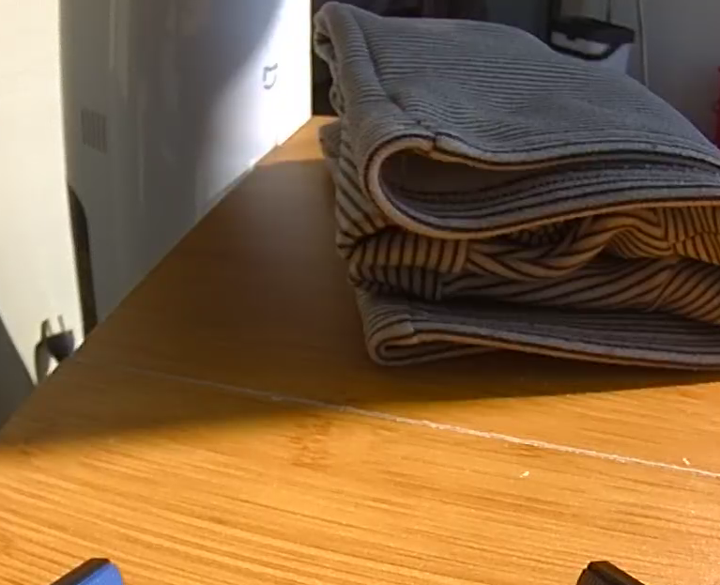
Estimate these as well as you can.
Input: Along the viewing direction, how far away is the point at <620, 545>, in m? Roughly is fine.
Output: 0.16 m.
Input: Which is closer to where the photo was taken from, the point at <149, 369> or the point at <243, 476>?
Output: The point at <243, 476>.
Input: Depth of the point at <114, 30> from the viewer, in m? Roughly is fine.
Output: 0.33 m.
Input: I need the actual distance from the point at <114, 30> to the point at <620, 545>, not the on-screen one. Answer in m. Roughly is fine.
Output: 0.32 m.
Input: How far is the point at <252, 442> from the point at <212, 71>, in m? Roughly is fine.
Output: 0.21 m.
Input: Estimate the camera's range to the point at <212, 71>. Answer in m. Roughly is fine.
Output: 0.33 m.
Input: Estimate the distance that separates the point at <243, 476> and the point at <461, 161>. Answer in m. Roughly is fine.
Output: 0.11 m.
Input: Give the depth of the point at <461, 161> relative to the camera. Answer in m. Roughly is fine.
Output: 0.20 m.
